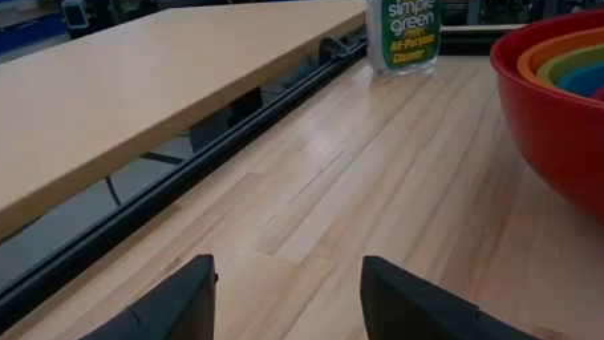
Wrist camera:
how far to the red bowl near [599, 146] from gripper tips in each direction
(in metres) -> Right 0.165 m / up 0.008 m / forward 0.121 m
